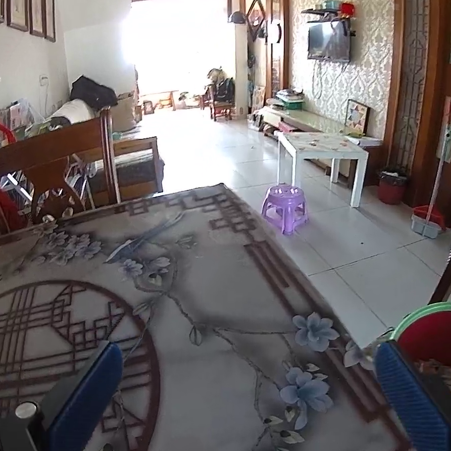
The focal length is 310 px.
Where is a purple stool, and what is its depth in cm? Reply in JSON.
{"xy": [286, 199], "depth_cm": 188.4}
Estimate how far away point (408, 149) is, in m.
2.137
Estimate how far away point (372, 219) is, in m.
2.085
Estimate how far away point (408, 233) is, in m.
1.942
